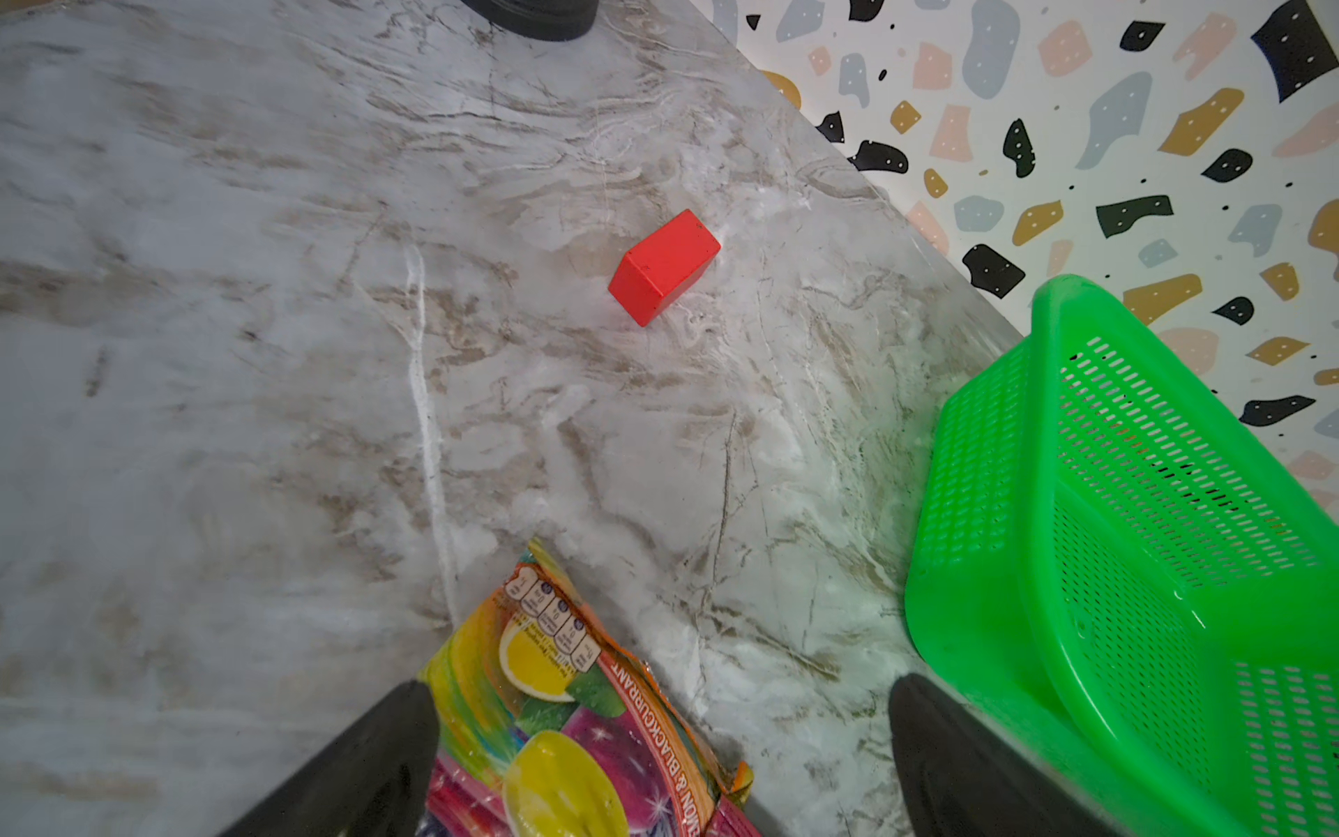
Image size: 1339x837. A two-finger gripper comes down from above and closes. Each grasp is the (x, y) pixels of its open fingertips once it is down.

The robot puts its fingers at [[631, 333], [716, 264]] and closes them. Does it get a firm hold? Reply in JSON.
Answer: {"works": true}

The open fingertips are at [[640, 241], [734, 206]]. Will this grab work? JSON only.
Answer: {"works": false, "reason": "finger_hits_object"}

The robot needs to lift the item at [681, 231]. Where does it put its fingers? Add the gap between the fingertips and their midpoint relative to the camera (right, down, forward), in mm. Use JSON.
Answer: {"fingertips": [[629, 241], [693, 312]], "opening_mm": 51, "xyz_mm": [0, -83, 263]}

